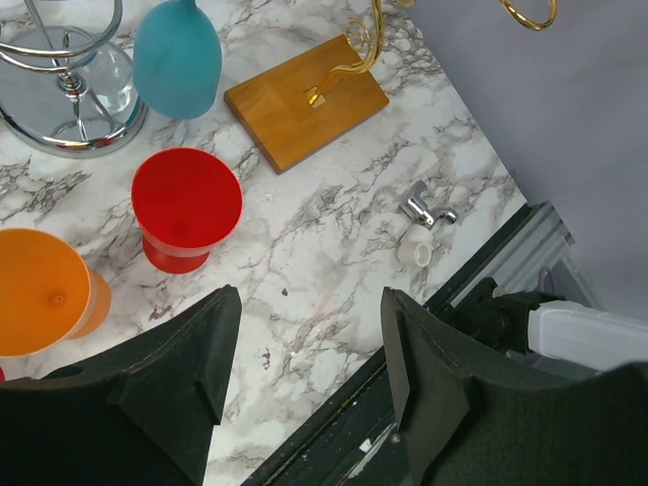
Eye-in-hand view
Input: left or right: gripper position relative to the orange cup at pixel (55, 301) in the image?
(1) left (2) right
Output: (2) right
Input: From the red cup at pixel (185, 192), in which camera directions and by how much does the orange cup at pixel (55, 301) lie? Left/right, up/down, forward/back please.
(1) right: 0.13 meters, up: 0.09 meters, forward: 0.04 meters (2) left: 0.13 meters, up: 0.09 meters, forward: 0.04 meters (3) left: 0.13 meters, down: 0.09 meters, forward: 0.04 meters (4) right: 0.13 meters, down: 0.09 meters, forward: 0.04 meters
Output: (3) left: 0.13 meters, down: 0.09 meters, forward: 0.04 meters
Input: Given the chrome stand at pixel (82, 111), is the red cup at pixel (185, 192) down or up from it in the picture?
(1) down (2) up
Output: (1) down
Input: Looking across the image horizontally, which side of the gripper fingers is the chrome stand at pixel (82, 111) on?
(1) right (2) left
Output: (2) left
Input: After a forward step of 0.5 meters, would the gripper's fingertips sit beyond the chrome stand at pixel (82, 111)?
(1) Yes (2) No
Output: (1) Yes
